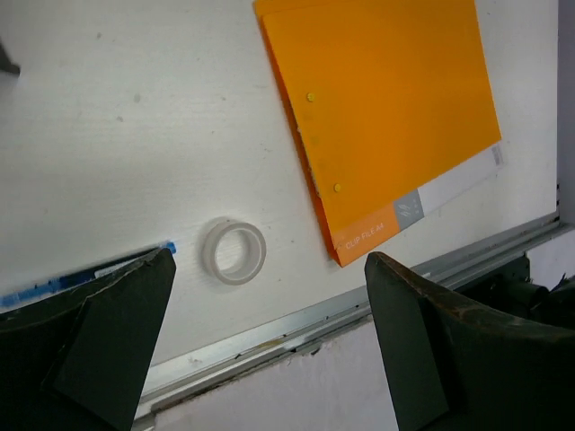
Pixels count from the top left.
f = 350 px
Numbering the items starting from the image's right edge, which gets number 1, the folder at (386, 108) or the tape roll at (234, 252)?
the folder

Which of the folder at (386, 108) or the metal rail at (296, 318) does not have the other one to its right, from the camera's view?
the folder

